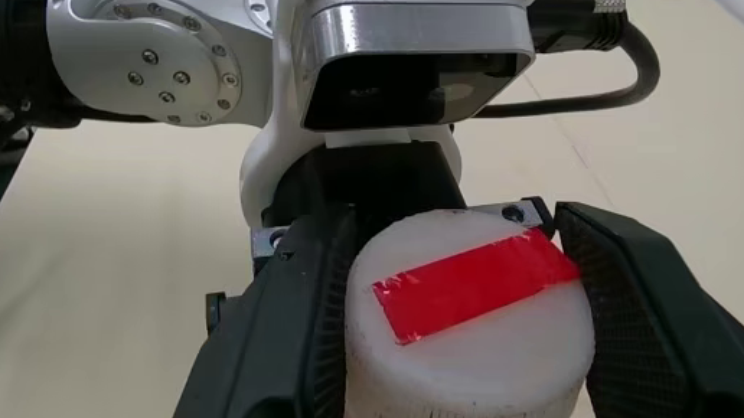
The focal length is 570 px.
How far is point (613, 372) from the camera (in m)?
0.077
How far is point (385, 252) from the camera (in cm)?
8.9
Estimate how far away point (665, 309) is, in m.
0.067
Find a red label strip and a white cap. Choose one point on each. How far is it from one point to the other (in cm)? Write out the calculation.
Red label strip: pixel (427, 299), depth ≈ 8.2 cm
White cap: pixel (466, 407), depth ≈ 7.2 cm
Gap in the image plane ≈ 1.3 cm
Depth gap = 8.2 - 7.2 = 1.0 cm
Distance = √(gap in the image plane² + depth gap²) = √(1.3² + 1.0²) = 1.6 cm
